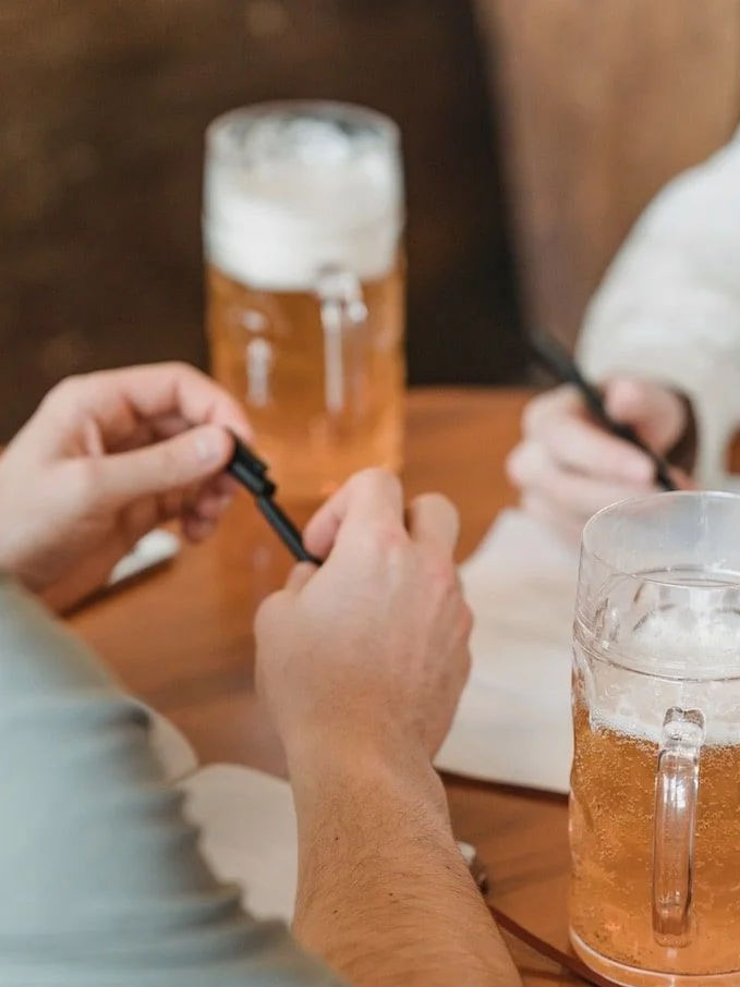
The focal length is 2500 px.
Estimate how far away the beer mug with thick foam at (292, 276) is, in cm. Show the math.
Edges: (304, 101), (302, 499)
True size ≈ 21.4 cm
Size in the image = √((304 - 302)² + (499 - 101)²) = 398 px
Depth = focal length · true size / size in the image = 2500 · 21.4 / 398 = 134.4 cm
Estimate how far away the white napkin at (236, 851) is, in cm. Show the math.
Edges: (231, 764), (261, 917)
True size ≈ 6.3 cm
Size in the image = √((261 - 231)² + (917 - 764)²) = 156 px
Depth = focal length · true size / size in the image = 2500 · 6.3 / 156 = 101.0 cm
